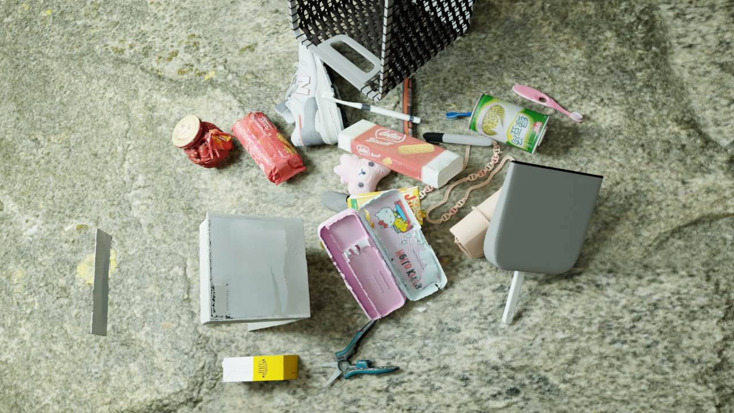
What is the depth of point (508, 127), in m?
0.854
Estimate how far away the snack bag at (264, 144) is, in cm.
102.5
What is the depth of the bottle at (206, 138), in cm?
105.1
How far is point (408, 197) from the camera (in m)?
0.850
